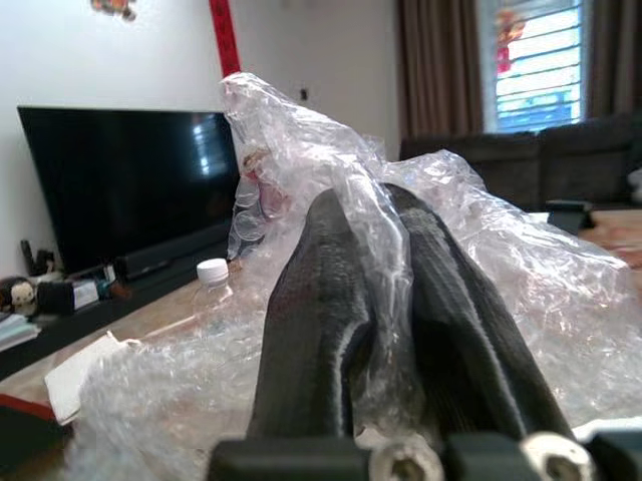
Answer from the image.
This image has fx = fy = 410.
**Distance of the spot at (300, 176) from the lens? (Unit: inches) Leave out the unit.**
4.2

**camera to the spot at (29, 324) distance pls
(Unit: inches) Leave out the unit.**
41.5

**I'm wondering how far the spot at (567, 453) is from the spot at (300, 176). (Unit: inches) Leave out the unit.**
3.1

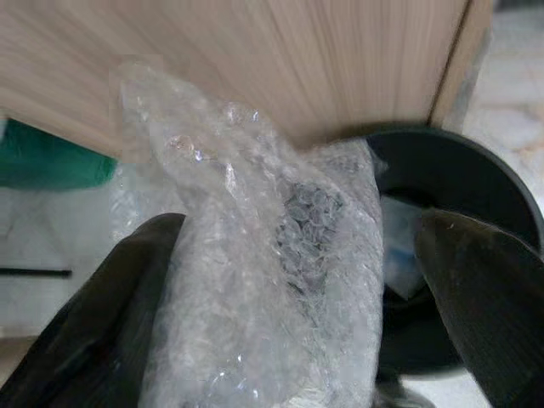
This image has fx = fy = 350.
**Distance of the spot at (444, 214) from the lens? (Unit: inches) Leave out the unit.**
3.6

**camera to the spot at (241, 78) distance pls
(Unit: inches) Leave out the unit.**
12.3

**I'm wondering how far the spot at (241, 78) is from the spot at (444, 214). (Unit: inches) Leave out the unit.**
10.2

